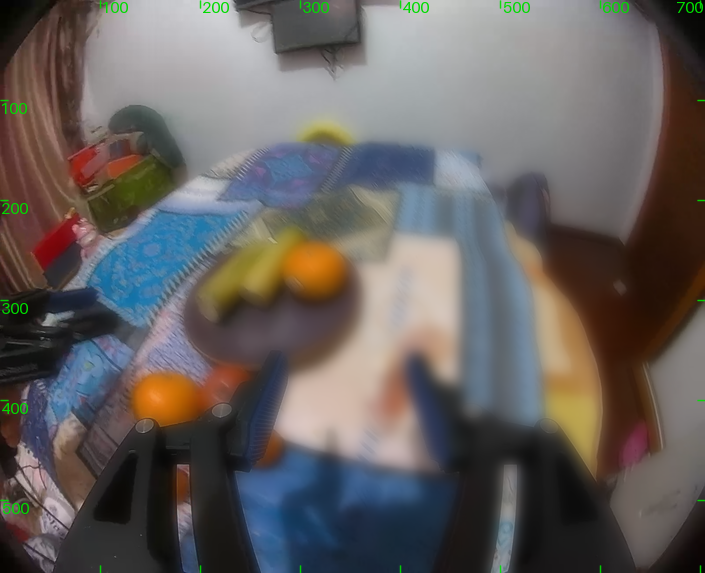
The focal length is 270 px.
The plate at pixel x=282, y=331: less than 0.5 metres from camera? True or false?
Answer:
True.
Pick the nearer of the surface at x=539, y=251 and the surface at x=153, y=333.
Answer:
surface at x=153, y=333
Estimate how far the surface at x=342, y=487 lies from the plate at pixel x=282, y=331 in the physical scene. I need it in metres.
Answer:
0.152
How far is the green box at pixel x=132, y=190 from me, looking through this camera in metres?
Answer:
1.080
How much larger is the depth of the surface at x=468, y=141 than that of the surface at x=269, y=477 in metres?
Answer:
0.932
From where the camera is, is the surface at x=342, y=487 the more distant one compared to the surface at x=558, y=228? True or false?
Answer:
False.
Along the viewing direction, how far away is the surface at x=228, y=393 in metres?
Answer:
0.171
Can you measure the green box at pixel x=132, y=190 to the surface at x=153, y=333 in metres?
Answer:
1.379
